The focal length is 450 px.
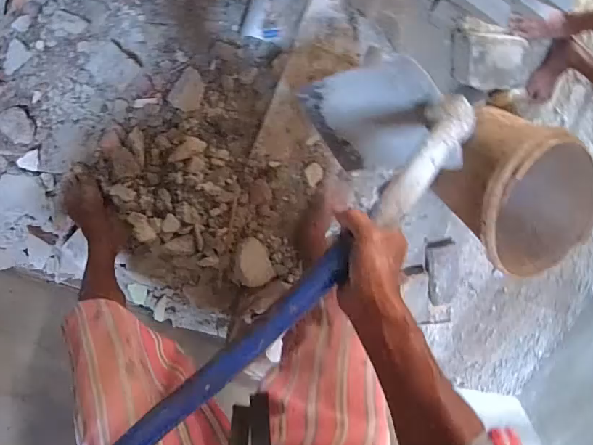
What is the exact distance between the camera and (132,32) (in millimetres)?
861

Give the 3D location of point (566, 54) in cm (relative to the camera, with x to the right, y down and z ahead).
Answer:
(70.4, -40.3, 90.8)

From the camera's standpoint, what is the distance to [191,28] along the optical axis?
3.061 ft

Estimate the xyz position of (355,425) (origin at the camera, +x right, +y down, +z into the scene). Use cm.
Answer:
(8.8, 25.8, 53.4)

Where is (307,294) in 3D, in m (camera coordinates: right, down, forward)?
(0.013, 0.072, 0.444)

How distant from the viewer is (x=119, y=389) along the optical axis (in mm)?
519

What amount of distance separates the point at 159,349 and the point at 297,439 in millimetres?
292

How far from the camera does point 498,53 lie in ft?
2.91

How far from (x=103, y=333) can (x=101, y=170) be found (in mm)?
431

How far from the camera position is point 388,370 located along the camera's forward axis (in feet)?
1.34

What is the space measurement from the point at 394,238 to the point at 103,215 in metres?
0.68

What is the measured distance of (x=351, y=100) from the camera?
63.9 cm

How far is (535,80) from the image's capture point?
1011 millimetres

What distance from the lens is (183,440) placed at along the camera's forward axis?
0.51 meters

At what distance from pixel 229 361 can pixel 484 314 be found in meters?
1.22

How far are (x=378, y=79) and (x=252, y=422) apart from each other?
1.533 ft

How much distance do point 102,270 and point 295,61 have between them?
0.59 m

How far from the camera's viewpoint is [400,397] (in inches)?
15.77
